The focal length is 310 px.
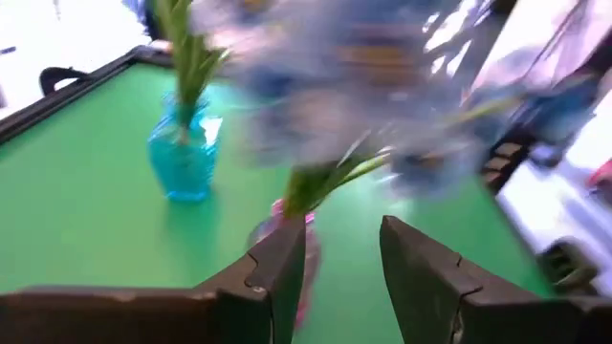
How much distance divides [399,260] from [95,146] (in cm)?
47.6

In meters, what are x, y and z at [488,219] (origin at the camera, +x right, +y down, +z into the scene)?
(0.280, 0.069, 0.481)

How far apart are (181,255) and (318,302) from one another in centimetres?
15.1

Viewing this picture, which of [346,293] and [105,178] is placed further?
[105,178]

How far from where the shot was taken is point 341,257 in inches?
14.29

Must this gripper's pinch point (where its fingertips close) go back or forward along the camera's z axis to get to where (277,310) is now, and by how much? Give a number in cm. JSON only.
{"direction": "back", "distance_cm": 3.6}

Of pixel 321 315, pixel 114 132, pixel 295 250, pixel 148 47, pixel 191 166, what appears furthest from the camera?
pixel 148 47

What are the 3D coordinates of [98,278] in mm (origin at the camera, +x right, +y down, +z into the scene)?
(-196, 96, 285)

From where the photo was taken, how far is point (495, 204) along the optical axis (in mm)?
519

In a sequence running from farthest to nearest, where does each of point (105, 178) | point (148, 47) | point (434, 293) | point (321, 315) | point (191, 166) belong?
point (148, 47)
point (105, 178)
point (191, 166)
point (321, 315)
point (434, 293)

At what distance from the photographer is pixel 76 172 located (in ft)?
1.256

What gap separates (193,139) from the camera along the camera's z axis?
0.324 m

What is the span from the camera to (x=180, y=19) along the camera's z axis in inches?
9.07

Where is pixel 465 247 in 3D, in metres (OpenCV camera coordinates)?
(0.214, 0.098, 0.420)

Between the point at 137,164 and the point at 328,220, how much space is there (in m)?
0.268

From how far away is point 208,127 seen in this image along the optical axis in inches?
13.47

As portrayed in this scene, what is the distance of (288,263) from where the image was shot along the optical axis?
78 mm

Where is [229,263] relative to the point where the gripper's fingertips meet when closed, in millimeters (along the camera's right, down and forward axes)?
(-94, 74, 217)

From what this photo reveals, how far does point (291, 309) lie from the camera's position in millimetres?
91

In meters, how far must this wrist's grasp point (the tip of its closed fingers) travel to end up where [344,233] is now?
0.293

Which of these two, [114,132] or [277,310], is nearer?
[277,310]

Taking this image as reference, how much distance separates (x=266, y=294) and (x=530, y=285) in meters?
0.451

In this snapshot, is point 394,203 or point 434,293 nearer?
point 434,293

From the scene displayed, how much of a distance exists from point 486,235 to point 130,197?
0.484 m

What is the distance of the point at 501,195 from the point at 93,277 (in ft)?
1.983

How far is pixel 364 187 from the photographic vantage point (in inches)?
18.90

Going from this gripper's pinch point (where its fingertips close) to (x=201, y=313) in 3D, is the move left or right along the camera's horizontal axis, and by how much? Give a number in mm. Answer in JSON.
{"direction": "left", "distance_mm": 23}
